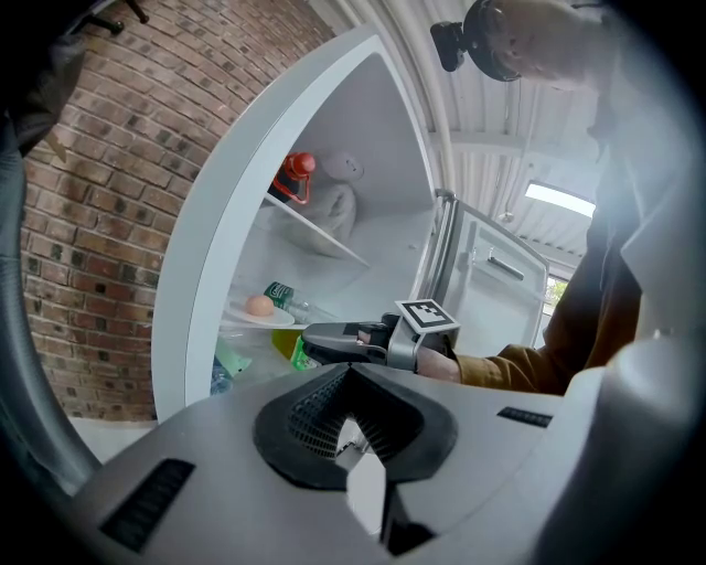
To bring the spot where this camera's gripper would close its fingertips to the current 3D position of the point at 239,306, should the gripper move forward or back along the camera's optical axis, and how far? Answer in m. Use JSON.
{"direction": "forward", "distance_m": 0.162}

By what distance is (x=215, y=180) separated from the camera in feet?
0.214

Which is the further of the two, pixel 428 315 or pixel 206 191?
pixel 428 315

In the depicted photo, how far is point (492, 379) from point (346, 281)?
455mm

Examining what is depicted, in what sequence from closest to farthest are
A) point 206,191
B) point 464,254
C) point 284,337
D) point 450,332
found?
point 206,191, point 450,332, point 464,254, point 284,337

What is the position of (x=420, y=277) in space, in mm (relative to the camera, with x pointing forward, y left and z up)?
(438, -192, 14)

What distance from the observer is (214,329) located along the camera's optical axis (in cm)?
8.4

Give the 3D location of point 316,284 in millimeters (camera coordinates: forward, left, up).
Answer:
(612, 131, -6)

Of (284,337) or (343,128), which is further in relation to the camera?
(284,337)

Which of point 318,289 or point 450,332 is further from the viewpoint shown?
point 318,289

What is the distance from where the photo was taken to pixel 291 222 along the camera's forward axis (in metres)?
0.510

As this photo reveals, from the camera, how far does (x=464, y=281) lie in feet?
1.244

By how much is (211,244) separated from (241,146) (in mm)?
58

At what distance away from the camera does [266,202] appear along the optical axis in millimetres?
242

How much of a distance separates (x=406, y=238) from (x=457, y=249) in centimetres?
14.7

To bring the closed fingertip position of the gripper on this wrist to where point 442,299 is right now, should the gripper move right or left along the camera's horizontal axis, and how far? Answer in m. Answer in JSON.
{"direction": "right", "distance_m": 0.226}

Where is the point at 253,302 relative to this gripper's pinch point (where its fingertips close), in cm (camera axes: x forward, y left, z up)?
(16.7, 18.6, 1.6)

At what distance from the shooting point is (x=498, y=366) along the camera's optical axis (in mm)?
150

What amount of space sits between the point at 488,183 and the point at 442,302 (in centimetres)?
212.0

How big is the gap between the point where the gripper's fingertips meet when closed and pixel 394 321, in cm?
8.8

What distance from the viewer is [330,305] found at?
22.04 inches

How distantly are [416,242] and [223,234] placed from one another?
0.468 m

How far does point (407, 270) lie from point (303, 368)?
1.313 feet

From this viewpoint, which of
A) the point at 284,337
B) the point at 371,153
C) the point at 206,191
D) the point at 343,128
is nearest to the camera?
the point at 206,191

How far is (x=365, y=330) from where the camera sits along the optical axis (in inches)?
7.47

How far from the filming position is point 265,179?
86 mm

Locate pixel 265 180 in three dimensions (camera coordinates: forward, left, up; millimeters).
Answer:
(87, 53, 63)
